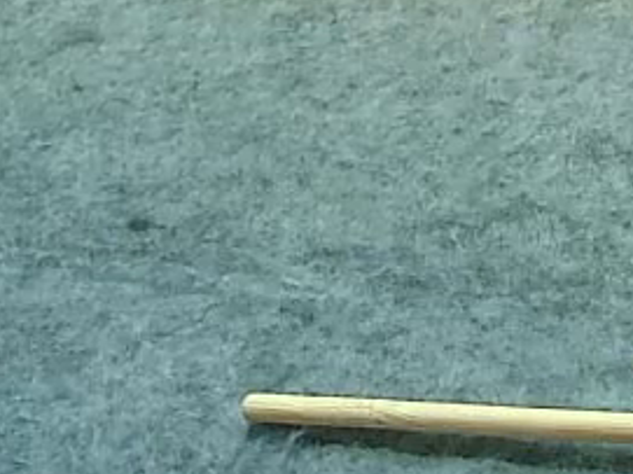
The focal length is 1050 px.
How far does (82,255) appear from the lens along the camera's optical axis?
238mm

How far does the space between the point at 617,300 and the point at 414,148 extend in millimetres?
59

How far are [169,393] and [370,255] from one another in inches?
1.95

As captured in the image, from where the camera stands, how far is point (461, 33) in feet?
0.823

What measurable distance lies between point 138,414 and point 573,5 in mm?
135

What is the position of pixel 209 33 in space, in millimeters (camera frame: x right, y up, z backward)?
(-26, 49, -270)

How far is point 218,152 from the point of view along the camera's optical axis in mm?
246

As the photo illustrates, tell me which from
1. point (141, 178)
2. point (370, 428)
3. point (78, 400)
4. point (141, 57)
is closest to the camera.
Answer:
point (370, 428)

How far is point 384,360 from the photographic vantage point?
0.672 ft

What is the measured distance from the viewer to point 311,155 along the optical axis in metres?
0.240

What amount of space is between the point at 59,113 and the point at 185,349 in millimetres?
79

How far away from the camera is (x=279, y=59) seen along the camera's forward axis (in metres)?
0.259

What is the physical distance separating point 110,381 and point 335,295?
0.049 m

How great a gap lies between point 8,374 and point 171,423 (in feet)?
0.130

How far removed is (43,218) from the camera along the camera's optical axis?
24.7cm

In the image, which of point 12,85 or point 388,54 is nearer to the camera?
point 388,54

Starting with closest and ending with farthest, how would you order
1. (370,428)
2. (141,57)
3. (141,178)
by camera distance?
(370,428), (141,178), (141,57)

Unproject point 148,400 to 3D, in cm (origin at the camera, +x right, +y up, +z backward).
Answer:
(-3.4, -3.3, -21.3)

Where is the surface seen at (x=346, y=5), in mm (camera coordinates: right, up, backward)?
(8, 56, -265)

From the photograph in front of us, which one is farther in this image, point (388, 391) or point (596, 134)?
point (596, 134)

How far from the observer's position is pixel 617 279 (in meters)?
0.203

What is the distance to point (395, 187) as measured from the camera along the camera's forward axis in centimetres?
22.9

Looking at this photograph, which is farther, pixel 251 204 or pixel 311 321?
pixel 251 204
